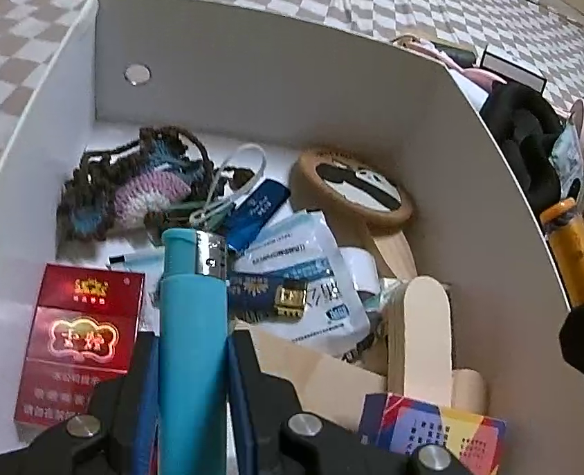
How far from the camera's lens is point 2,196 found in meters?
0.125

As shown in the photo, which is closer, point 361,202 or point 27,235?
point 27,235

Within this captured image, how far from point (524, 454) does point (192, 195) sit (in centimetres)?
25.3

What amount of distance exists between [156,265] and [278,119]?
15.6 centimetres

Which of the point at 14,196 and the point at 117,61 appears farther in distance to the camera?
the point at 117,61

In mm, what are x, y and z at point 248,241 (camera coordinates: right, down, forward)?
(-27, 2, 264)

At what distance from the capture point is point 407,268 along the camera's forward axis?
0.986 ft

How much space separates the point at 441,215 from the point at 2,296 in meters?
0.277

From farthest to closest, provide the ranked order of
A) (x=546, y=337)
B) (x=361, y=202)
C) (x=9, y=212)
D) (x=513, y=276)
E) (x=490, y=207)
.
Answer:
(x=361, y=202) > (x=490, y=207) > (x=513, y=276) > (x=546, y=337) > (x=9, y=212)

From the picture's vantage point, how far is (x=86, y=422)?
0.072m

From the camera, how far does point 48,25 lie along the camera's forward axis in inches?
14.15

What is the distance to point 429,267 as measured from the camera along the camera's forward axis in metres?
0.305

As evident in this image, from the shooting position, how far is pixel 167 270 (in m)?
0.117

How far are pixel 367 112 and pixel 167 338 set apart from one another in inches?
10.54

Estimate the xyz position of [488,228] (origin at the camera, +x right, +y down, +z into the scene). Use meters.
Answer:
(0.126, -0.005, 0.250)

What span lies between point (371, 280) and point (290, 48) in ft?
0.538

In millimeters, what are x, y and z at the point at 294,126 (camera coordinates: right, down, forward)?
(4, -87, 330)

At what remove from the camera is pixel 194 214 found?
0.851 feet

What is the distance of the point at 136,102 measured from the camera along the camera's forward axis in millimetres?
294

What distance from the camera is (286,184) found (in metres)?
0.323

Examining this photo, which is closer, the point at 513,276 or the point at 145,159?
the point at 513,276

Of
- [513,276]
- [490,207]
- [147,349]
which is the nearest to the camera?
[147,349]

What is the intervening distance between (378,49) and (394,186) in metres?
0.110
